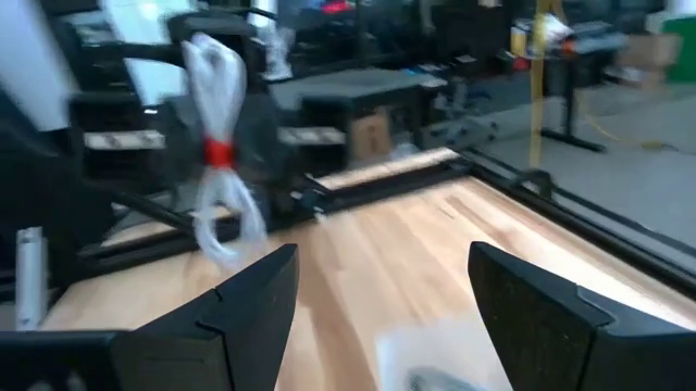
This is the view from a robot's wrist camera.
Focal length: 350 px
- Distance of the surface at x=513, y=301 from the lens?
[1] 4.6 cm
[2] 2.6 cm
[3] 8.0 cm
[4] 14.0 cm
- 3
- I'd like the distance from the camera to the surface at x=587, y=95.
[1] 188.4 cm
[2] 39.7 cm
[3] 410.2 cm
[4] 86.5 cm
- 3
- Estimate how far from the lens the surface at x=420, y=37 is.
[1] 1188.4 cm
[2] 769.6 cm
[3] 498.4 cm
[4] 322.8 cm
- 4
